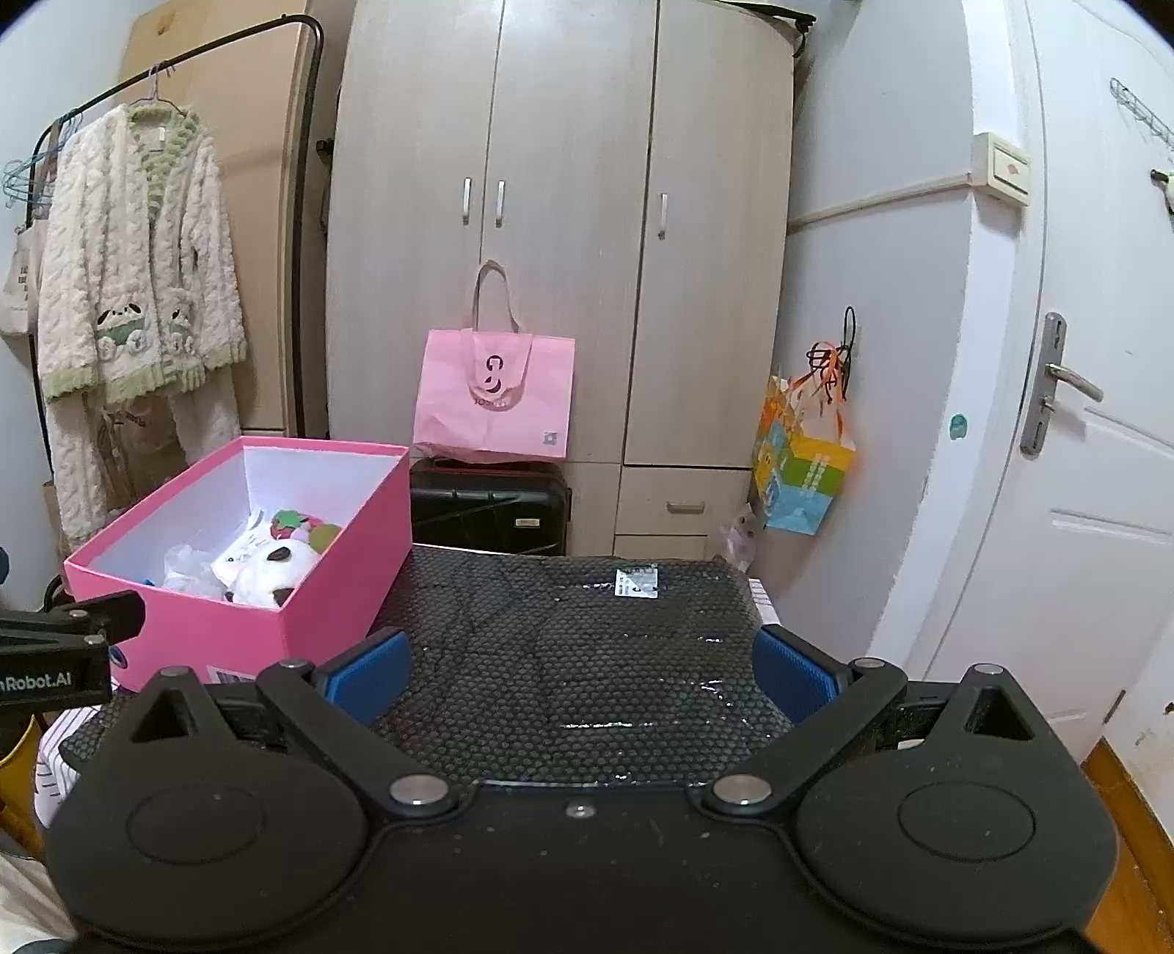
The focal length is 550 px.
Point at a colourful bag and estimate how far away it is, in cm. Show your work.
Pixel: (495, 392)
Edge pixels: (424, 356), (573, 369)
Apparent size = √((573 - 424)² + (369 - 356)²) = 150 px
Real size ≈ 31.0 cm
Distance = focal length × real size / apparent size = 550 × 31.0 / 150 = 113.7 cm
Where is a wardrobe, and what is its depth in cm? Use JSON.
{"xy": [601, 147], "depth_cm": 98.9}
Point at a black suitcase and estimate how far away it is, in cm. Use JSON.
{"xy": [503, 508], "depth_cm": 105.9}
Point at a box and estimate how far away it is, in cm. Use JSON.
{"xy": [340, 481], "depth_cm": 52.1}
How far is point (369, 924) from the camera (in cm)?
3.6
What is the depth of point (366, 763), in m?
0.061
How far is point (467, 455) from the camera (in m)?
1.094
